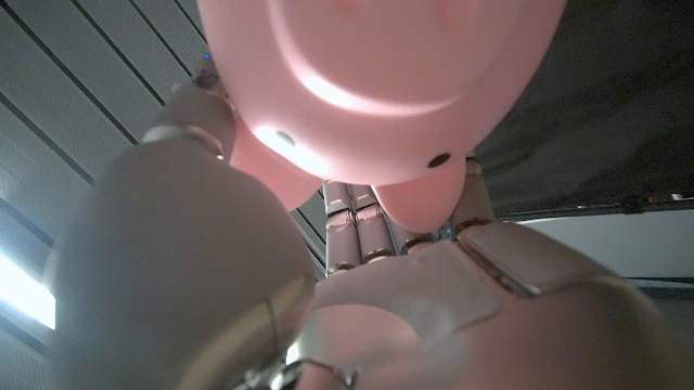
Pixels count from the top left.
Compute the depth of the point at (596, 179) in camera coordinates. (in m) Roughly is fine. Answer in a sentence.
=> It's about 0.64 metres away.
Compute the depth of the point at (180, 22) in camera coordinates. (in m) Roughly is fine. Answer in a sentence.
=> It's about 1.04 metres away.
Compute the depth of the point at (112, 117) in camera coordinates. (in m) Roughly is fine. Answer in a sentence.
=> It's about 0.93 metres away.
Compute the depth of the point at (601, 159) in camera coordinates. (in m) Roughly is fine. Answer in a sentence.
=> It's about 0.61 metres away.
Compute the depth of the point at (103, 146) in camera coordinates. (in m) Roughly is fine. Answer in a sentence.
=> It's about 0.92 metres away.
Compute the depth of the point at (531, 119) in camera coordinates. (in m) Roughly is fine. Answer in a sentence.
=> It's about 0.62 metres away.
